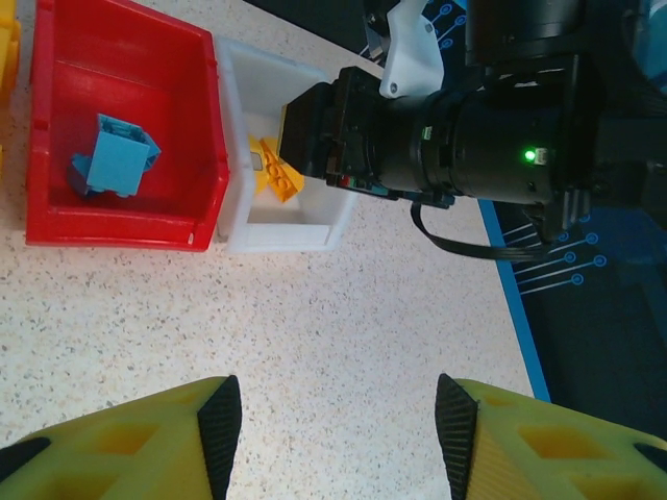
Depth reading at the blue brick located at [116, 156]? 10.6 in
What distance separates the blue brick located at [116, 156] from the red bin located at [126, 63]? 4.9 in
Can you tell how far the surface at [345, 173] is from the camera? 9.2 in
